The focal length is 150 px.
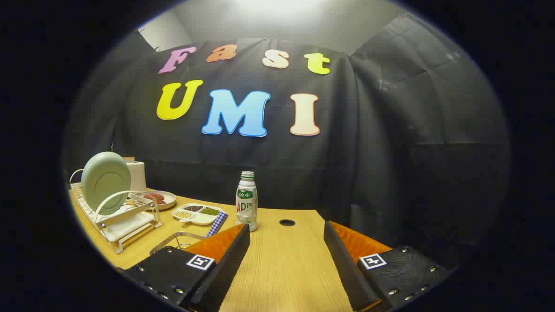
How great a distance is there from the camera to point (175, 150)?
28.40 inches

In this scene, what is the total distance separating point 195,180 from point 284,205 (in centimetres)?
49.8

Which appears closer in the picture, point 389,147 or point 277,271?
point 277,271

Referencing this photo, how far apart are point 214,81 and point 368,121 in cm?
94.6

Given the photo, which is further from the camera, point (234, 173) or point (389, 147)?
point (234, 173)

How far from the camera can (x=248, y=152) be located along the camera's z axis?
0.776 m

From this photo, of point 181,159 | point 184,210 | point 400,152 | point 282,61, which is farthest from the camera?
point 282,61

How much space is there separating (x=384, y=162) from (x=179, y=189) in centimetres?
106.8

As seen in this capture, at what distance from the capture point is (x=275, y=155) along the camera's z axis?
31.10 inches

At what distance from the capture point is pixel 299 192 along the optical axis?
30.48 inches

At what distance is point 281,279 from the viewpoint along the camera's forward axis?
176 millimetres

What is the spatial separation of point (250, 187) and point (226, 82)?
76.6 cm

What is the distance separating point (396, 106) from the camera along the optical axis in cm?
52.8

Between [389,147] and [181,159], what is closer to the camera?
[389,147]

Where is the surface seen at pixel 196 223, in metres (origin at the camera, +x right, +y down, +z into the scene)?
(-0.245, 0.222, 0.362)

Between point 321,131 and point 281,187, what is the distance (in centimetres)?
42.2

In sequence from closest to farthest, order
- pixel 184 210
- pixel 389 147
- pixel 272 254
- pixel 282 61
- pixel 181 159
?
1. pixel 272 254
2. pixel 184 210
3. pixel 389 147
4. pixel 181 159
5. pixel 282 61

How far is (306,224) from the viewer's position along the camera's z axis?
0.425 meters

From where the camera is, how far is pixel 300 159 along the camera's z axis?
2.618 ft

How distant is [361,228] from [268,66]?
1.232 metres

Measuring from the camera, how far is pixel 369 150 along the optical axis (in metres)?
0.702

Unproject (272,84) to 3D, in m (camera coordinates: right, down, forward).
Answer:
(-0.039, -0.494, 0.834)

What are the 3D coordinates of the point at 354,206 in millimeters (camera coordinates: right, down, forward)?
(414, 312, 710)
